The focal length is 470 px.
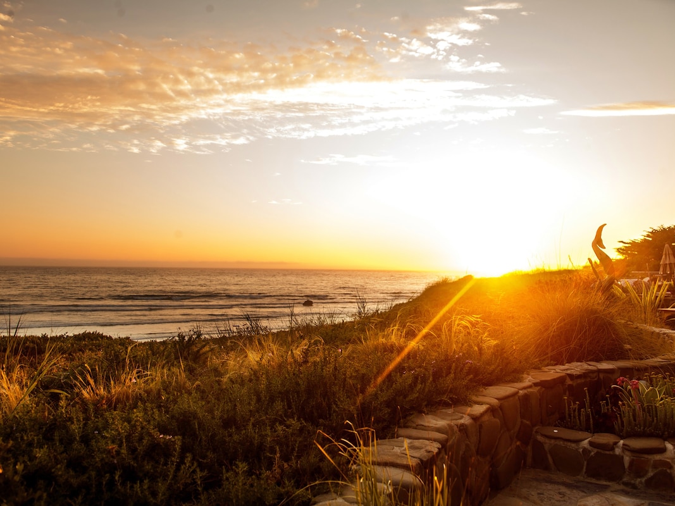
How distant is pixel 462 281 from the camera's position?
2008 centimetres

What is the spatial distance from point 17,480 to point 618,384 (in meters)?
4.87

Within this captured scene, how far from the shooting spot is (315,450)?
2715 millimetres

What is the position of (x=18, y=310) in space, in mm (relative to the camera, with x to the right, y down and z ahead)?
(-15937, 2870, 23711)

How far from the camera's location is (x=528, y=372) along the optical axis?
194 inches

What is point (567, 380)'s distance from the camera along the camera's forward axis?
189 inches

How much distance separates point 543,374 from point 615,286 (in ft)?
16.5

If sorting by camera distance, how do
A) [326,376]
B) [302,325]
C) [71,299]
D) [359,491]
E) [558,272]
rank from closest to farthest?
[359,491]
[326,376]
[302,325]
[558,272]
[71,299]

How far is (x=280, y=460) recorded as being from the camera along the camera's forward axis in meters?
2.59

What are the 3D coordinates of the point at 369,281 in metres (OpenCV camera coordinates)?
(4.49, 4.10, 67.05)

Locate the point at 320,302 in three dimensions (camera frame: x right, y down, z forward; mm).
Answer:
(-1114, 3218, 30956)

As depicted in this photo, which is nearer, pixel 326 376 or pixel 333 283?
pixel 326 376

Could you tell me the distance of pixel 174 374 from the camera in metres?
4.61

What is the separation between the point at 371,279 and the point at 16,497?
247 feet

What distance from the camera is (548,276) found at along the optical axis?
12.0 m

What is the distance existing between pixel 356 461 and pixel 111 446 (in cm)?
129

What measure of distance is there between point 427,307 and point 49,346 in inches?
259

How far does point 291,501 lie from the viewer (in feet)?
7.45

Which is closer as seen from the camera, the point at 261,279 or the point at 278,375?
the point at 278,375

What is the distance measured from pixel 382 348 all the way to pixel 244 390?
7.30ft

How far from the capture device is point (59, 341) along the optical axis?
23.2 feet

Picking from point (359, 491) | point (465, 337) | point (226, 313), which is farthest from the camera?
point (226, 313)
